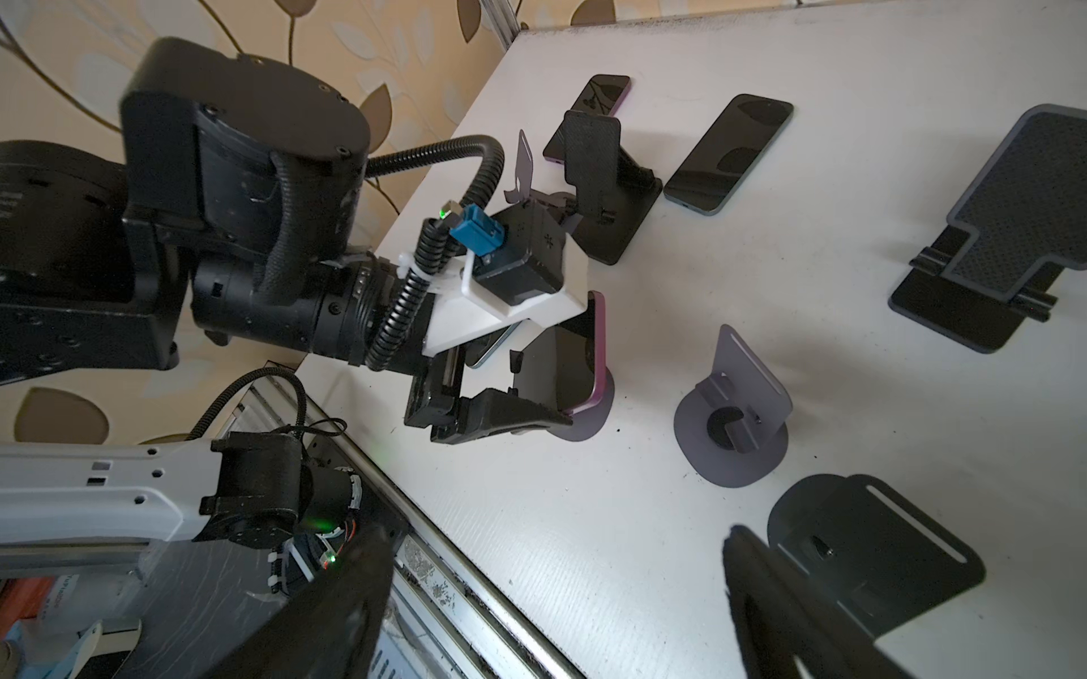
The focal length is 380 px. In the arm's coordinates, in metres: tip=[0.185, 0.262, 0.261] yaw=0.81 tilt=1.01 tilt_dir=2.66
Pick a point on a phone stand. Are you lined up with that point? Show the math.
Phone stand: pixel (595, 424)
Spot straight below the gripper: (684, 549)
Offset right in the picture ~ -0.067 m
Offset up in the picture ~ 0.101 m
Picture right, in the arm's axes = (cos(yaw), sin(yaw)) = (cos(0.81), sin(0.81)) = (0.689, 0.724)
Picture up, in the arm's axes = (-sin(yaw), cos(yaw)) = (-0.724, 0.689)
Move = offset right * picture right + offset up * picture up = -0.067 * (0.689, 0.724) + 0.101 * (-0.724, 0.689) = (-0.119, 0.021) m
Target = tip + move = (0.185, 0.262) + (-0.119, 0.021) = (0.066, 0.283) m
Distance to move = sqrt((-0.119)**2 + 0.021**2) = 0.121 m
Lined up (within 0.02 m)? 0.121 >= 0.02, so no
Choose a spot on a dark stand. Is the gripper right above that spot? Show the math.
Dark stand: pixel (870, 553)
Spot straight below the gripper: (684, 549)
Offset right in the picture ~ 0.105 m
Offset up in the picture ~ -0.001 m
Picture right, in the arm's axes = (cos(yaw), sin(yaw)) = (cos(0.81), sin(0.81)) = (0.689, 0.724)
Picture up, in the arm's axes = (-sin(yaw), cos(yaw)) = (-0.724, 0.689)
Move = offset right * picture right + offset up * picture up = 0.105 * (0.689, 0.724) + (-0.001) * (-0.724, 0.689) = (0.073, 0.075) m
Target = tip + move = (0.185, 0.262) + (0.073, 0.075) = (0.258, 0.337) m
Distance to move = sqrt(0.073**2 + 0.075**2) = 0.105 m
Lined up (within 0.02 m)? 0.105 >= 0.02, so no
